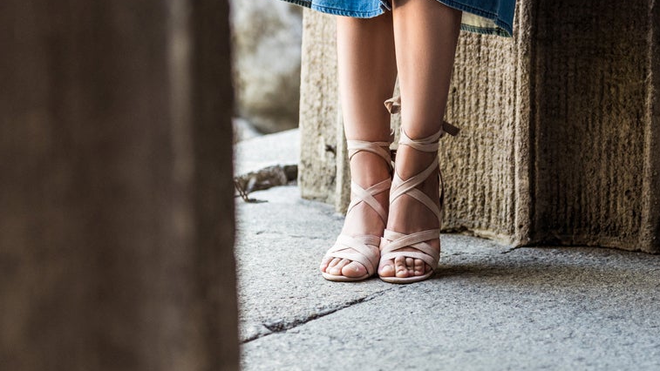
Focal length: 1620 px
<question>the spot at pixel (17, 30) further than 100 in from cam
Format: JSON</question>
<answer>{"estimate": false}</answer>
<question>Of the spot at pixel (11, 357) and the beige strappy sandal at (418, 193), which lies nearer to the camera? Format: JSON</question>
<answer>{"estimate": "spot at pixel (11, 357)"}</answer>
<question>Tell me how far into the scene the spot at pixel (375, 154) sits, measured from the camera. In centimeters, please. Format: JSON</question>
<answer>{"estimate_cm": 252.7}</answer>
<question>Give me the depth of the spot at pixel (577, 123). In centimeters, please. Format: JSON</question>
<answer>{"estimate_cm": 265.4}</answer>
